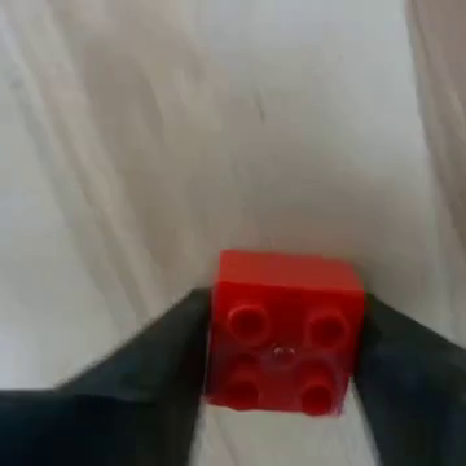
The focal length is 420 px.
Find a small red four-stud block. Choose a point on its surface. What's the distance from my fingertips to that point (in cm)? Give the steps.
Where the fingertips would meet: pixel (281, 310), depth: about 11.0 cm
Small red four-stud block: pixel (286, 333), depth: about 8.6 cm
Forward = object depth - fingertip depth = 8.6 - 11.0 = -2.4 cm
Right of the fingertips: about -0.1 cm
Down from the fingertips: about 0.1 cm
Total distance = sqrt(forward^2 + right^2 + down^2) = sqrt((-2.4)^2 + (-0.1)^2 + 0.1^2) = 2.4 cm
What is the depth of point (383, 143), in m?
0.087
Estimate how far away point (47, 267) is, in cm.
9.7
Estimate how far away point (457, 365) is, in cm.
6.6
